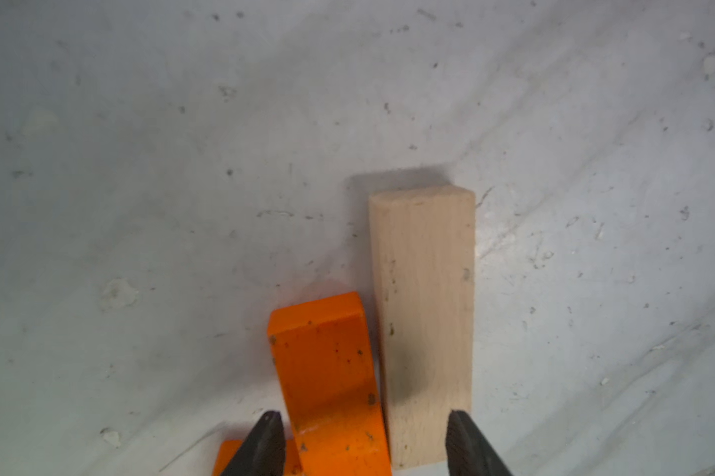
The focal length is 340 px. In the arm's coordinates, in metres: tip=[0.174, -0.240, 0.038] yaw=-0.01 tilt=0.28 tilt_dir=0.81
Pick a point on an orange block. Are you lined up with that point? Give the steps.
Orange block: at (328, 375)
Going straight down, the gripper lands at: (350, 396)
Offset right in the picture ≈ -0.007 m
Offset up in the picture ≈ 0.008 m
Picture right, in the arm's axes = (cos(yaw), sin(yaw)) = (cos(-0.01), sin(-0.01)) = (1.000, -0.010)
Picture up, in the arm's axes = (-sin(yaw), cos(yaw)) = (0.010, 1.000)
Move = offset right * picture right + offset up * picture up = -0.007 * (1.000, -0.010) + 0.008 * (0.010, 1.000) = (-0.007, 0.008) m
Target = tip + move = (0.174, -0.240) + (-0.007, 0.008) = (0.167, -0.232) m
Length of the move = sqrt((-0.007)^2 + 0.008^2) = 0.011 m
Lined up (within 0.02 m)? 0.011 < 0.02, so yes
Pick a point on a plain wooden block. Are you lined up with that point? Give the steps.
Plain wooden block: at (424, 308)
Going straight down, the gripper lands at: (350, 396)
Offset right in the picture ≈ 0.022 m
Offset up in the picture ≈ 0.027 m
Picture right, in the arm's axes = (cos(yaw), sin(yaw)) = (cos(-0.01), sin(-0.01)) = (1.000, -0.010)
Picture up, in the arm's axes = (-sin(yaw), cos(yaw)) = (0.010, 1.000)
Move = offset right * picture right + offset up * picture up = 0.022 * (1.000, -0.010) + 0.027 * (0.010, 1.000) = (0.022, 0.027) m
Target = tip + move = (0.174, -0.240) + (0.022, 0.027) = (0.196, -0.213) m
Length of the move = sqrt(0.022^2 + 0.027^2) = 0.035 m
Lined up (within 0.02 m)? 0.035 >= 0.02, so no
